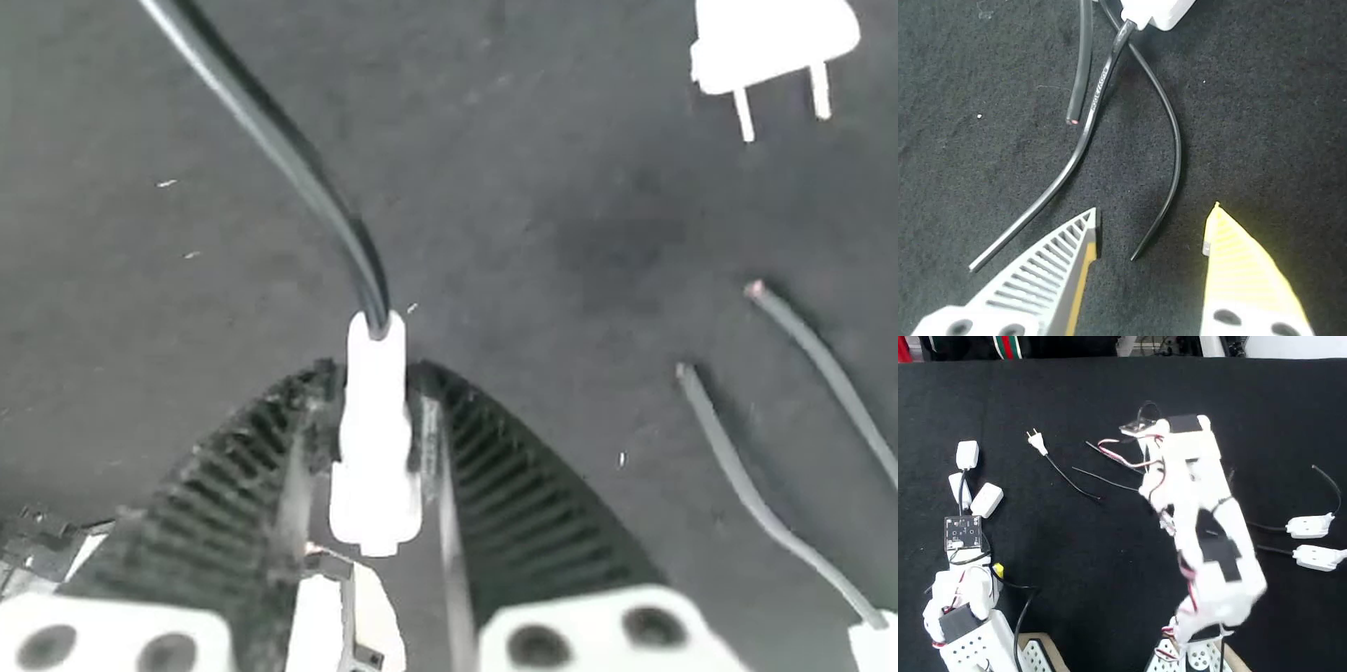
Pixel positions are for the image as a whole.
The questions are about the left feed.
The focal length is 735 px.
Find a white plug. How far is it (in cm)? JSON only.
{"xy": [370, 462], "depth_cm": 12.2}
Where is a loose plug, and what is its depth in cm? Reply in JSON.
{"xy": [769, 5], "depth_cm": 11.9}
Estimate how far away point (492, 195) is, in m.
0.158
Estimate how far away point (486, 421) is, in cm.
11.6
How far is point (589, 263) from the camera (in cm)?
16.6
